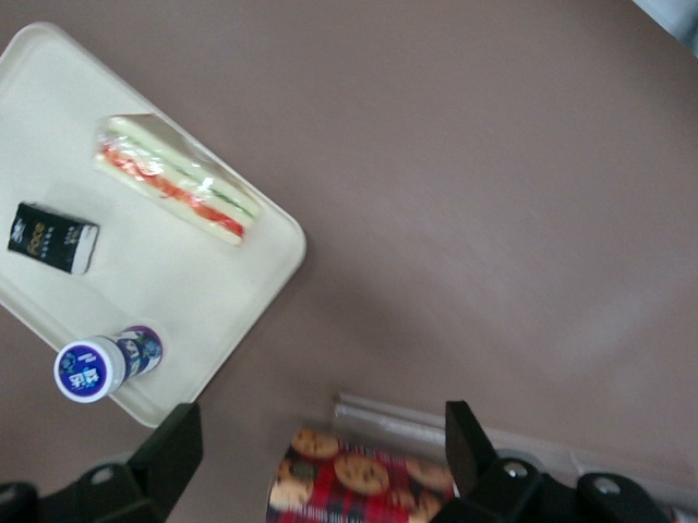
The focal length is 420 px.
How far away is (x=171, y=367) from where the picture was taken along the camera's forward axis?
43.7 centimetres

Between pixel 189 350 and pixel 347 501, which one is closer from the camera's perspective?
pixel 347 501

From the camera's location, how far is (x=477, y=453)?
10.5cm

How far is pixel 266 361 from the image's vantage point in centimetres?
43.0

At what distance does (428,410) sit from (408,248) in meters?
0.161

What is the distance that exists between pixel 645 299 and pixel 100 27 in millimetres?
609

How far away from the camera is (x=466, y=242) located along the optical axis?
16.01 inches

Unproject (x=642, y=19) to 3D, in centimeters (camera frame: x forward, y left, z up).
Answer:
(38.5, -26.7, 22.5)

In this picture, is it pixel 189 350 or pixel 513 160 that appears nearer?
pixel 513 160

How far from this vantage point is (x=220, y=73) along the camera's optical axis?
42.4 centimetres

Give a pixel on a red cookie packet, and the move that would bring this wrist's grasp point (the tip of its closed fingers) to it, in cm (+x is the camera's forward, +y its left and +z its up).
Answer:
(360, 479), offset (18.3, -1.5, -12.3)

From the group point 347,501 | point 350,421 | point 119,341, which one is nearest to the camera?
point 347,501

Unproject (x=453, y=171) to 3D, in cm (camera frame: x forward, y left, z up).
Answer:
(40.5, -9.6, 8.8)

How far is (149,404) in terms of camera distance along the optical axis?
44.0 centimetres

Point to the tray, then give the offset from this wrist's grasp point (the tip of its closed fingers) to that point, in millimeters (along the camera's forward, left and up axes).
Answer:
[235, 300], offset (273, 111, 14)

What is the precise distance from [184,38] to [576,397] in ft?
1.737

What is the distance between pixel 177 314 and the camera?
0.434 m

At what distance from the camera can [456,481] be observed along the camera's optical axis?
0.123 meters

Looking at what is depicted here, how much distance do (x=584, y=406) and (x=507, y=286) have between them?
0.138 meters
